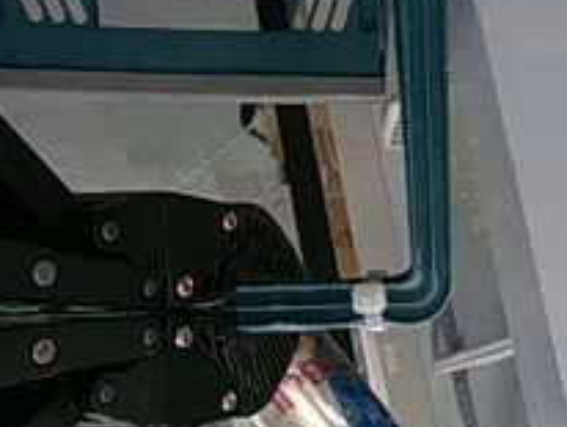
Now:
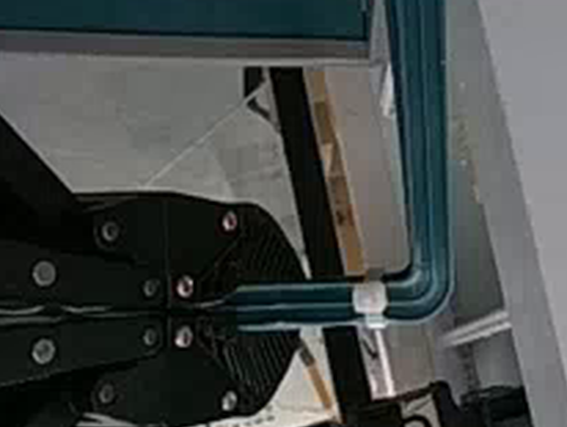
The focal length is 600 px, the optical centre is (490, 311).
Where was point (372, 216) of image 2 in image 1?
[370, 239]
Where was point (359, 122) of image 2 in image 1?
[359, 148]
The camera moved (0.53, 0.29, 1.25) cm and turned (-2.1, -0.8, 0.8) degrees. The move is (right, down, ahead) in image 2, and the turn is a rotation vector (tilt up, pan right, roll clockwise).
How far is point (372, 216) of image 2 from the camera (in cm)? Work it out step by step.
In image 1: (370, 239)
Lens distortion: small
With the camera's turn undone = (370, 239) rotated by (2.1, 0.8, -0.8) degrees = (377, 218)
Disparity in x = 377 − 372 = 5 px, too small to triangulate
Depth ≈ 86.2 cm
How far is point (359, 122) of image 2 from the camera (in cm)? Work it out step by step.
In image 1: (359, 148)
Lens distortion: small
With the camera's turn undone = (359, 148) rotated by (2.1, 0.8, -0.8) degrees = (364, 126)
Disparity in x = 364 − 359 = 5 px, too small to triangulate
Depth ≈ 87.3 cm
